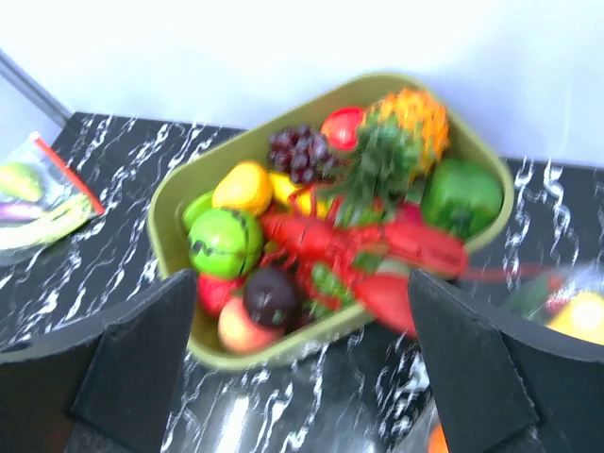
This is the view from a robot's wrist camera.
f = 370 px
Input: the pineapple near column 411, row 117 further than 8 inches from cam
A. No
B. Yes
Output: B.
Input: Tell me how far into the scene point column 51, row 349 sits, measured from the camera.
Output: 3 inches
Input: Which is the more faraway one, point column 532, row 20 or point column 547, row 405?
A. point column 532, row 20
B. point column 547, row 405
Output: A.
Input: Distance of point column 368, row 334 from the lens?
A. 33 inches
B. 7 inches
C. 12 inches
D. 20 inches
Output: D.
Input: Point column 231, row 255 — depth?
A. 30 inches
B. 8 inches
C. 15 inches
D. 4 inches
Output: C.
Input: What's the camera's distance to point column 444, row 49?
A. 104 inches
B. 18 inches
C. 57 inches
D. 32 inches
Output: B.
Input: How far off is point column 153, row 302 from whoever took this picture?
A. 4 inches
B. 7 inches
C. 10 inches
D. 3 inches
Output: A.
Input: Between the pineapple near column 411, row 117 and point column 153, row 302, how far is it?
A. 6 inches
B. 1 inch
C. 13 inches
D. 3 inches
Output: C.
